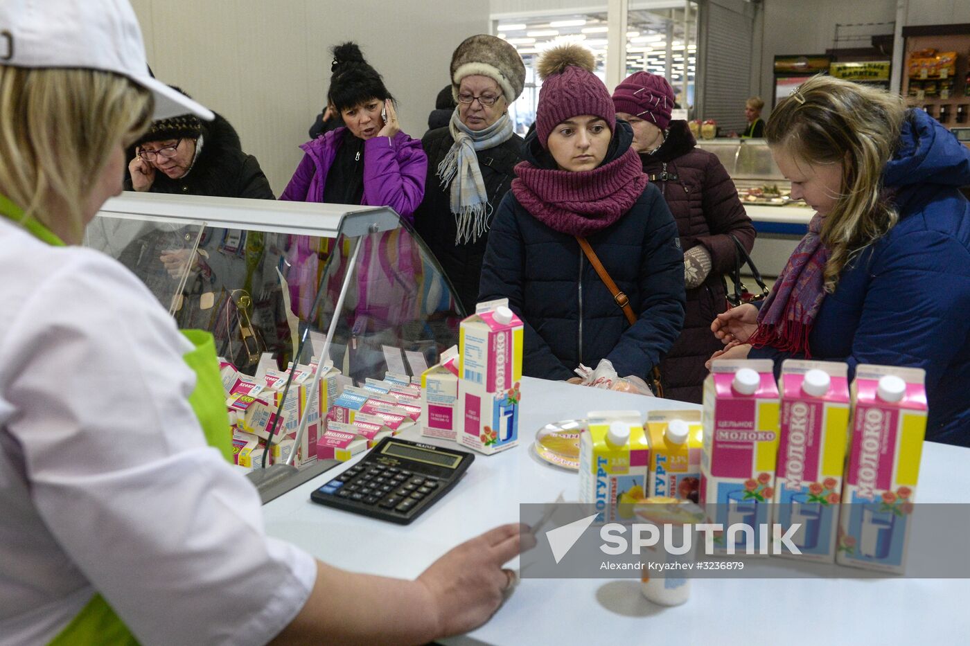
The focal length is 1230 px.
(1) i need the depth for the black calculator
I need it in feet. Round it.
Solution: 6 feet
(2) Are the camera and the glass display case seen at column 288, row 298 separated by more than 3.1 feet?
Solution: yes
(3) Estimate the distance that separates the burgundy knit hat seen at column 569, row 89 and the patterned fringed scarf seen at column 795, row 297. I need it in feet. Round it.
Solution: 2 feet
